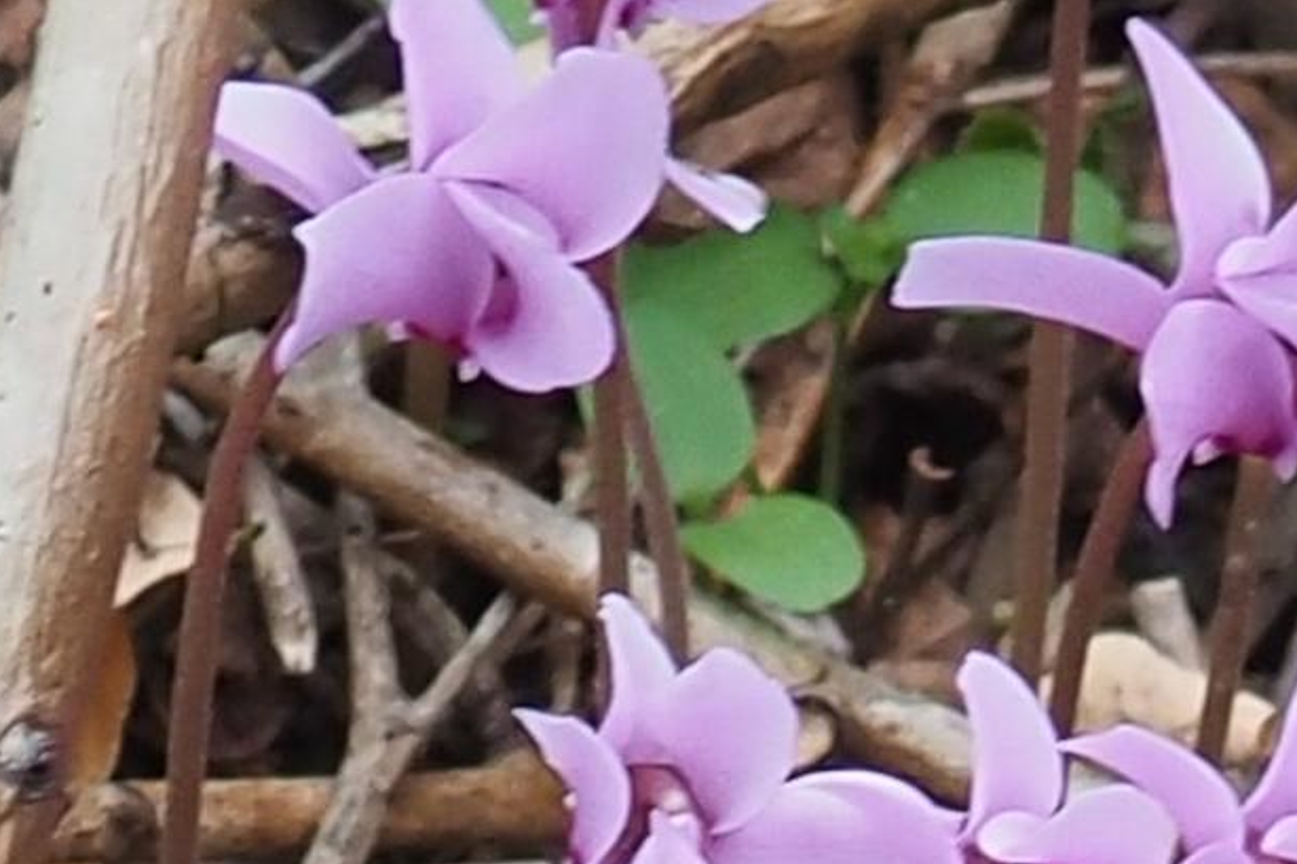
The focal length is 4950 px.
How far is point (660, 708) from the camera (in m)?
0.258
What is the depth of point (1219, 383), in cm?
26.6
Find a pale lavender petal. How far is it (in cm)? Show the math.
Location: (1034, 286)
Opposite edges: (903, 265), (1164, 305)
Apparent size = √((1164 − 903)² + (305 − 265)²) = 264 px
Actual size ≈ 1.4 cm
Depth = focal length × actual size ÷ apparent size = 4950 × 1.4 ÷ 264 = 26.2 cm
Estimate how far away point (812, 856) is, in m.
0.261
